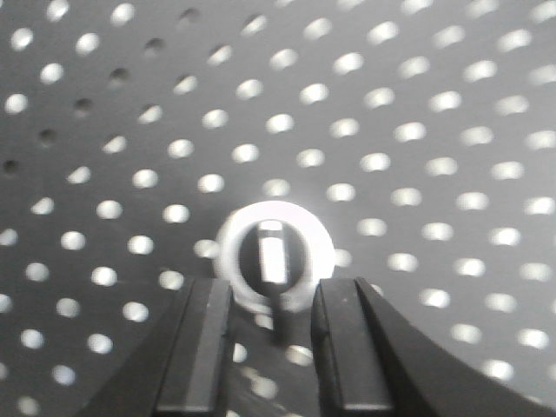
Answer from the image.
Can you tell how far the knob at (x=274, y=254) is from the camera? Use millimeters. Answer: It's 136 mm away.
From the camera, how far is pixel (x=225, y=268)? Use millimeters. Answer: Roughly 144 mm from the viewpoint.
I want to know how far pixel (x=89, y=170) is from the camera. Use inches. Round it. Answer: About 7 in.
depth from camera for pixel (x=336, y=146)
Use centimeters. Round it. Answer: Its depth is about 16 cm.
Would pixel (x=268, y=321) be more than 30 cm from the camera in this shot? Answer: Nope.
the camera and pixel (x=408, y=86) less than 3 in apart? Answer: Nope.
